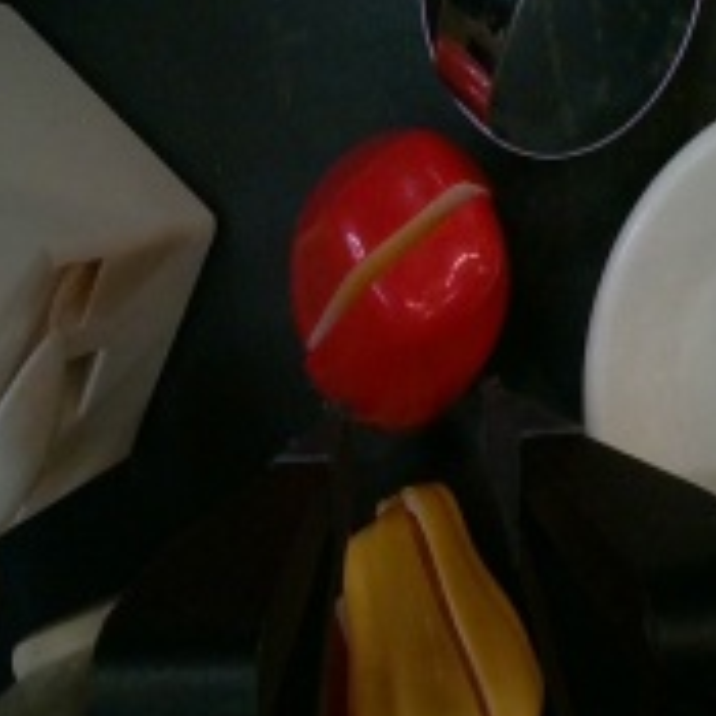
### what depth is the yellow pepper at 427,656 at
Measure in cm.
16 cm

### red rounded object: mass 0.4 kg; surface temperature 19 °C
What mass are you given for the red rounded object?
0.4 kg

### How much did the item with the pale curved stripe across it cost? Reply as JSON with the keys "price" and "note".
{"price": null, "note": "The photo doesn't show what it cost, so I can't tell."}

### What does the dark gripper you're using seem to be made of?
The gripper looks like it is made of black plastic.

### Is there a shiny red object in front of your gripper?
Yes, there is a shiny red rounded object just ahead of the gripper.

